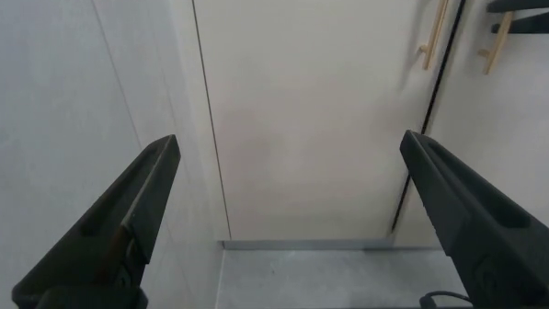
<question>Is point (239,303) at less than 1000 mm from the camera? Answer yes or no.</question>
<answer>Yes.</answer>
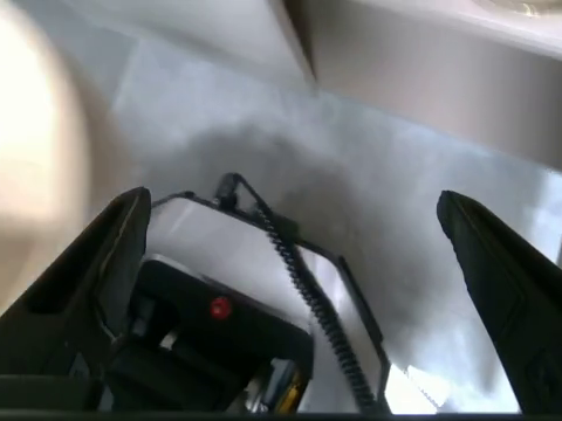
<question>Is point (217,218) at less than 300 mm from the camera? Answer yes or no.</question>
<answer>No.</answer>
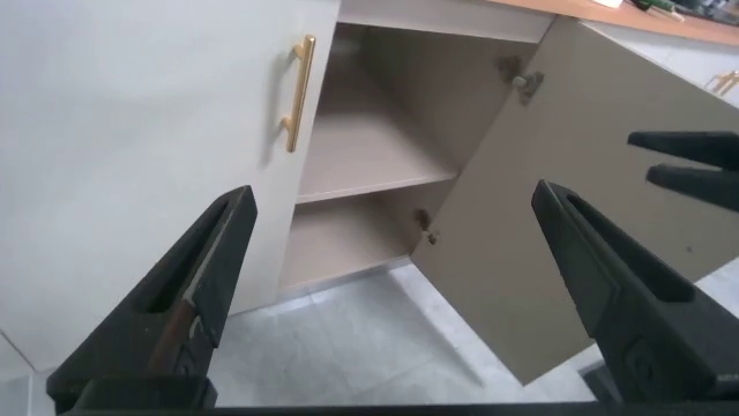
<question>Is point (415,206) at less than 2000 mm from the camera? Answer yes or no.</question>
<answer>Yes.</answer>
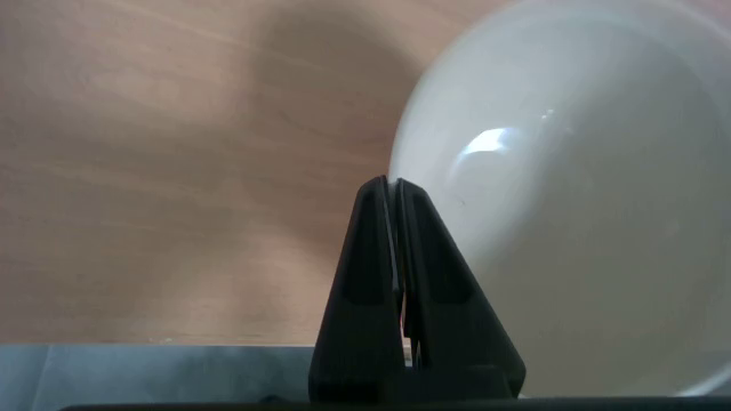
<question>Is point (292,362) at less than 500 mm from the camera? Answer yes or no.</question>
<answer>No.</answer>
